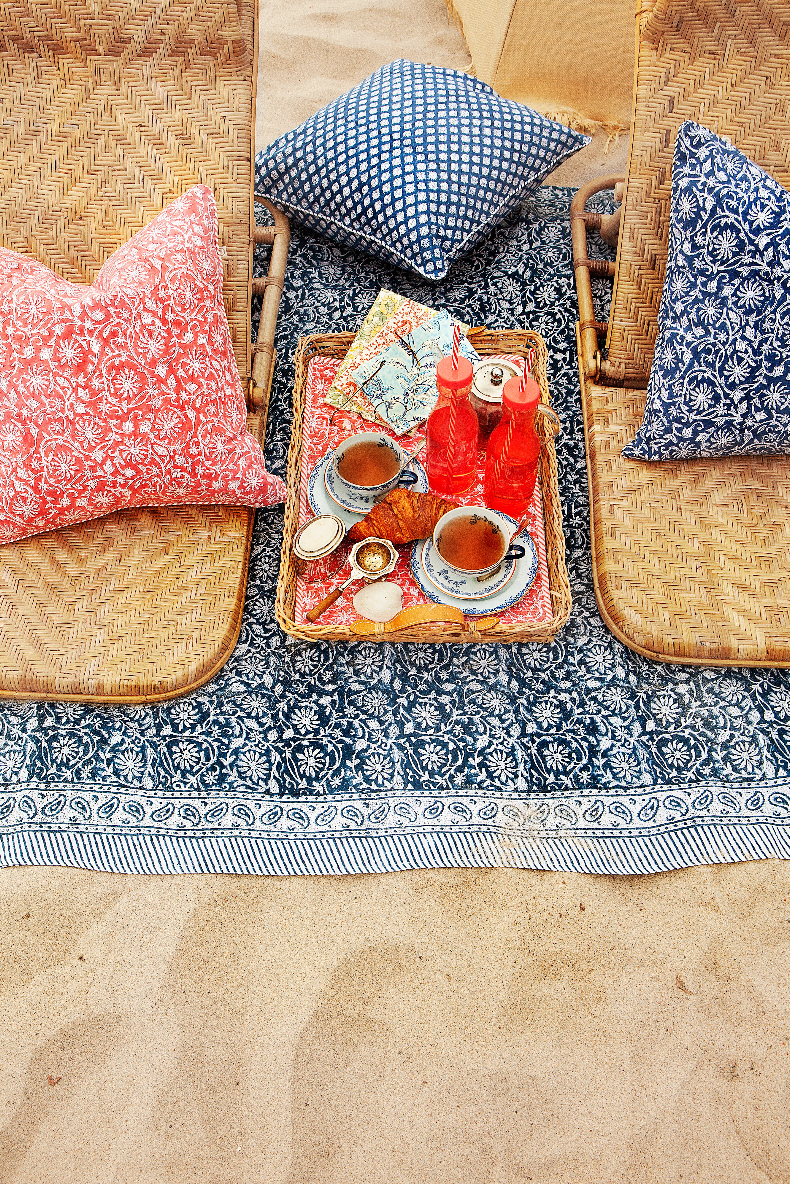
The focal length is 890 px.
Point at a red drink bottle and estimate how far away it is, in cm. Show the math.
Position in the image: (451, 431)
Opposite edges: (450, 496), (451, 359)
Span in the image = √((451 - 450)² + (496 - 359)²) = 137 px
True span ≈ 19.0 cm
Depth = focal length · true span / span in the image = 890 · 19.0 / 137 = 123.4 cm
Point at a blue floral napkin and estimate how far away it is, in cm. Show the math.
Position in the image: (410, 373)
Opposite edges: (377, 415), (453, 320)
Span in the image = √((453 - 377)² + (415 - 320)²) = 122 px
True span ≈ 18.8 cm
Depth = focal length · true span / span in the image = 890 · 18.8 / 122 = 137.1 cm
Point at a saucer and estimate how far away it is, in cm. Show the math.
Position in the image: (489, 598)
Opposite edges: (416, 584), (534, 577)
Span in the image = √((534 - 416)² + (584 - 577)²) = 118 px
True span ≈ 16.1 cm
Depth = focal length · true span / span in the image = 890 · 16.1 / 118 = 121.4 cm
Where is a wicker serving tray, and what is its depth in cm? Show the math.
Position in the image: (548, 493)
Opposite edges: (302, 339), (527, 639)
Span in the image = √((527 - 302)² + (639 - 339)²) = 375 px
True span ≈ 54.5 cm
Depth = focal length · true span / span in the image = 890 · 54.5 / 375 = 129.3 cm
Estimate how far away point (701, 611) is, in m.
1.261
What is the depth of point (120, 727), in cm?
127.4
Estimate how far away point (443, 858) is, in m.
1.207
